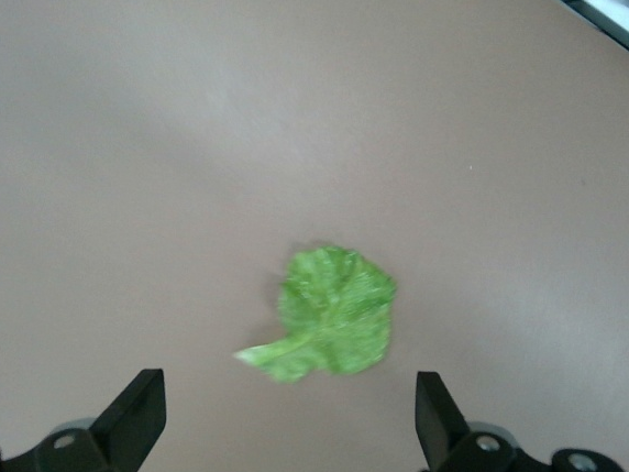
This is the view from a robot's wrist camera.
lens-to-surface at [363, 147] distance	41.4 cm
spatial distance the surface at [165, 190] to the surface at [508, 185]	33.8 cm
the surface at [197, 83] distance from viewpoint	42.2 cm
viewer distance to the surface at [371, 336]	41.7 cm
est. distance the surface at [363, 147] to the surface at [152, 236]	23.1 cm
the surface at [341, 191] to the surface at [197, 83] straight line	18.0 cm
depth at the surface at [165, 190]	43.2 cm
